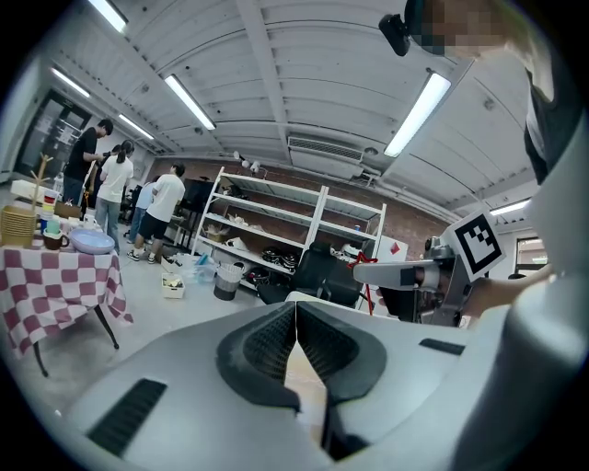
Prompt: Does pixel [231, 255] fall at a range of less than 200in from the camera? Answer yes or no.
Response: yes

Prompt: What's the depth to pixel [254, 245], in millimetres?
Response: 2685mm

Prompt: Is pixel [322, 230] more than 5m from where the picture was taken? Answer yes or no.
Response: no

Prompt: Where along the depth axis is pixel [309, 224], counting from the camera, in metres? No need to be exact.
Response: 2.40m

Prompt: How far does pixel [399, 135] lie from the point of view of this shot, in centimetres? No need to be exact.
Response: 115cm

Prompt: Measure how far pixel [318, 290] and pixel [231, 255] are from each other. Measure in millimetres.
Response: 1952mm

